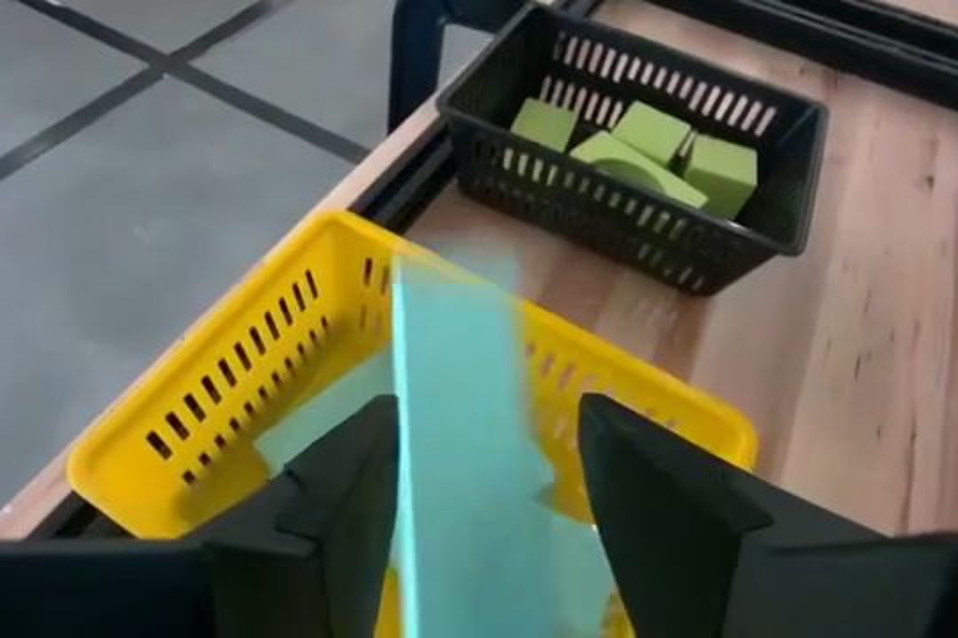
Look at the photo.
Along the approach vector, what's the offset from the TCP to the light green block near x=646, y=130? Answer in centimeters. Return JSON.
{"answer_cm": 19.6}

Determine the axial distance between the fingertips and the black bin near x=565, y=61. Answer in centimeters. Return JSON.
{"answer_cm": 24.1}

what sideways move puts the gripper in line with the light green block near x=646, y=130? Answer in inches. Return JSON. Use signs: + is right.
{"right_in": 3.4}

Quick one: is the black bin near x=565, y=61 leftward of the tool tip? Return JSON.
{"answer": false}

